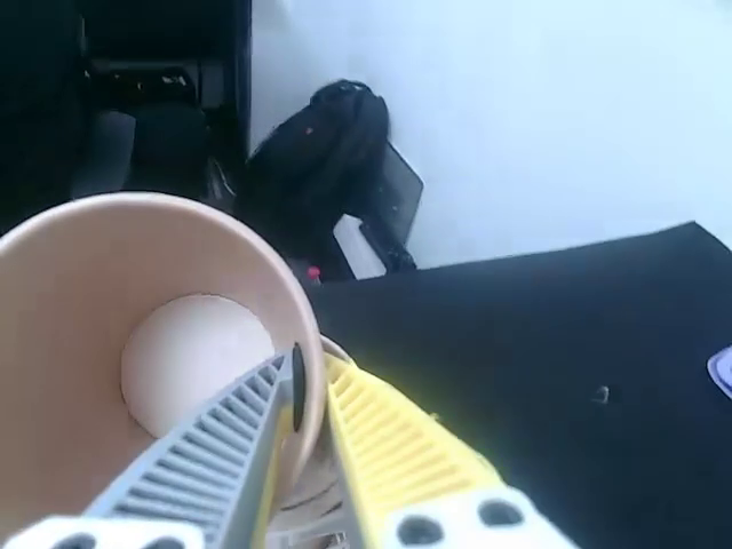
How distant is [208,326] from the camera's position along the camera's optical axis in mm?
173

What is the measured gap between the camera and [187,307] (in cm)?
17.4

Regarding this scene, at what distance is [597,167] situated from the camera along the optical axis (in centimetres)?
72.5

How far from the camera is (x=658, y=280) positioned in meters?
0.539

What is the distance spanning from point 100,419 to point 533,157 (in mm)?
774

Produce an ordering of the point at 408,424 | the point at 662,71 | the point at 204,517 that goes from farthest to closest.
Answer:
the point at 662,71, the point at 408,424, the point at 204,517

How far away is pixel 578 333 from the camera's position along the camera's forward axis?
474 millimetres

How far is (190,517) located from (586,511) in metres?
0.361

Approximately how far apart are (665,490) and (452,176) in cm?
68.4

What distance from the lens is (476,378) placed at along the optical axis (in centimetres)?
42.4

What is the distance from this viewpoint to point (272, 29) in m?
1.411

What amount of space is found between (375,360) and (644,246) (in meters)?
0.354

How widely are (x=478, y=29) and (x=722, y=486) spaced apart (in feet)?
2.340

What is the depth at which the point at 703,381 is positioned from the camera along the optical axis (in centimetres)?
45.1

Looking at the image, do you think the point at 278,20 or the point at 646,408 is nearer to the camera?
the point at 646,408

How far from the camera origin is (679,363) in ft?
1.519

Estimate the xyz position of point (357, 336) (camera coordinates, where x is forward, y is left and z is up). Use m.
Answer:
(0.440, -0.004, -0.059)

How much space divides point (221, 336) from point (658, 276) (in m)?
0.518

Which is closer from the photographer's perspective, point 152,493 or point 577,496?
point 152,493

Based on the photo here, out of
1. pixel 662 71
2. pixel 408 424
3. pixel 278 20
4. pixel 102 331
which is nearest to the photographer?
pixel 408 424

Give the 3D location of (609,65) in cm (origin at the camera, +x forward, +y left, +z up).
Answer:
(67.6, -33.1, 26.1)

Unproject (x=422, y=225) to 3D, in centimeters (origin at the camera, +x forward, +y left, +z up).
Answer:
(108.4, -14.5, 8.7)
